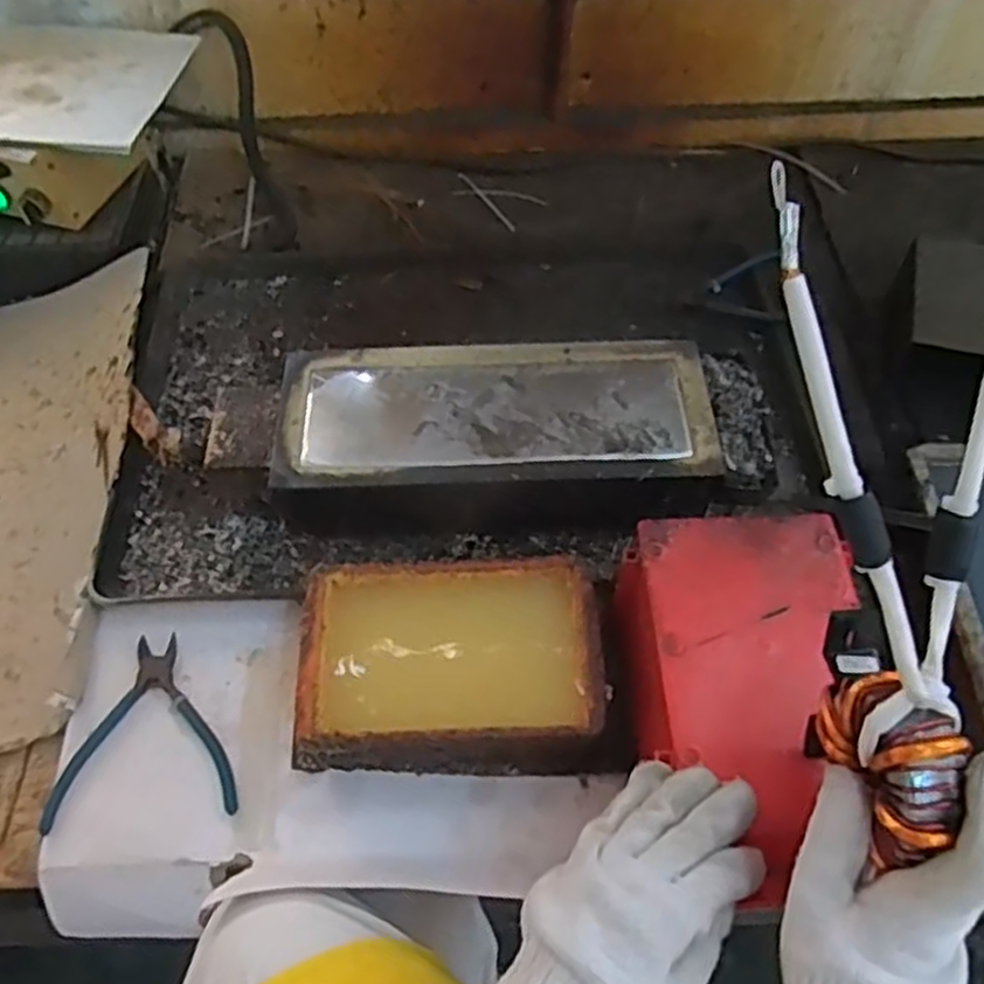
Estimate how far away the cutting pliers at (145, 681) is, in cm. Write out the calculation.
Opposite edges: (174, 633), (44, 836)
Real size parallel to the image plane ≈ 17.1 cm
Apparent size = sqrt((174 - 44)^2 + (836 - 633)^2) = 241 px
Focal length ≈ 840 px
Depth = focal length * real size / apparent size = 840 * 17.1 / 241 = 59.6 cm
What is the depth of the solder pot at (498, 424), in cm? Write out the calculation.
Opposite edges: (271, 453), (719, 439)
Real size parallel to the image plane ≈ 36.7 cm
Apparent size = sqrt((719 - 271)^2 + (453 - 439)^2) = 448 px
Depth = focal length * real size / apparent size = 840 * 36.7 / 448 = 68.8 cm
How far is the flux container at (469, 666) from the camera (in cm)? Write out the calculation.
Opposite edges: (297, 670), (605, 670)
Real size parallel to the image plane ≈ 21.4 cm
Apparent size = 605 - 297 = 308 px
Depth = focal length * real size / apparent size = 840 * 21.4 / 308 = 58.4 cm
